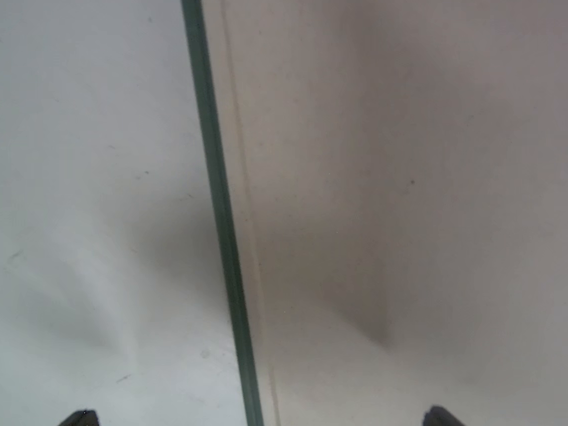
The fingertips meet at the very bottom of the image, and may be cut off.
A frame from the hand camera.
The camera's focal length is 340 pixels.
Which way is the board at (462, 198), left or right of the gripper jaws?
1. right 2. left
1.
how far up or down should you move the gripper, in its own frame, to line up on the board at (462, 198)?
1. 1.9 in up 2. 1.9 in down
1.
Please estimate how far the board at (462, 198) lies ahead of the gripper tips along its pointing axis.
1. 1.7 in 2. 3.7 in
1.
